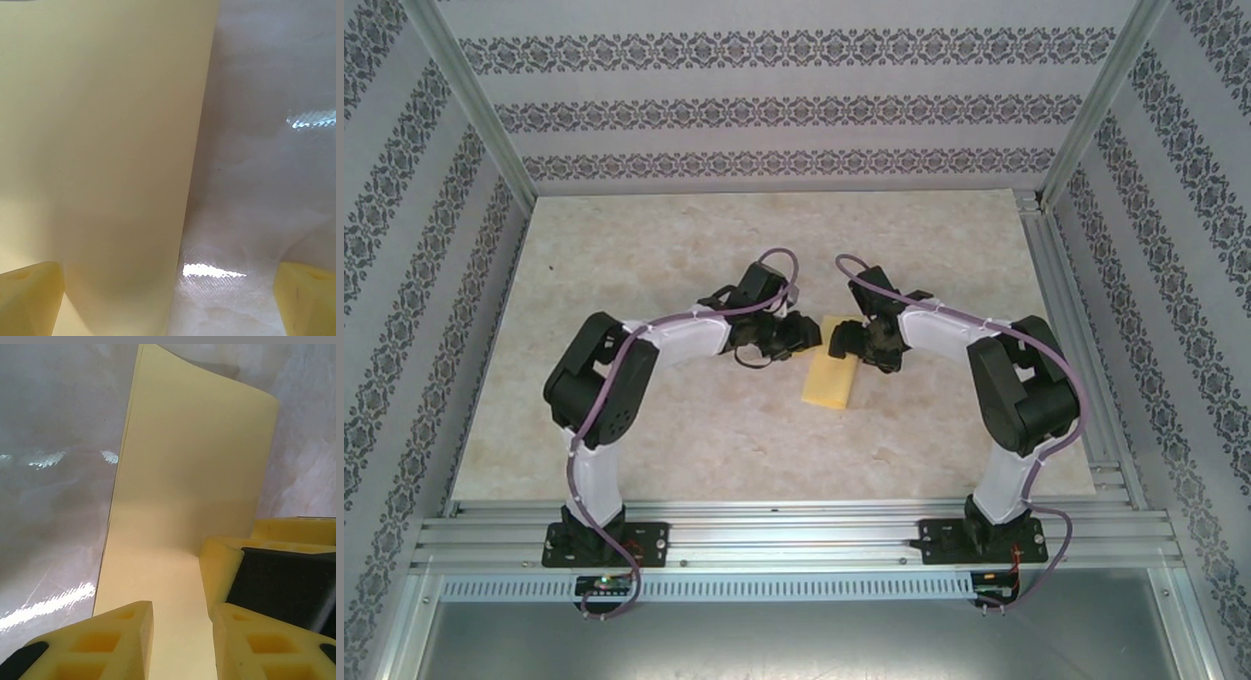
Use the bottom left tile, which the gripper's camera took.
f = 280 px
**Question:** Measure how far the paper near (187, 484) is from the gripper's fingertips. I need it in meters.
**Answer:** 0.076

